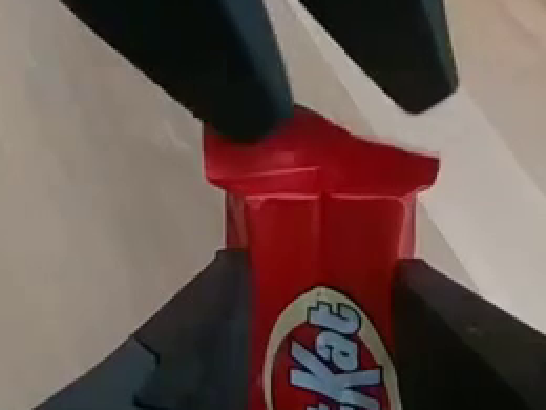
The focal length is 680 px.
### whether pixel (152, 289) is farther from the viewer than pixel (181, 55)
yes

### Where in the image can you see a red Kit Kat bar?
(311, 350)

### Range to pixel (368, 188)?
roughly 10.6 cm

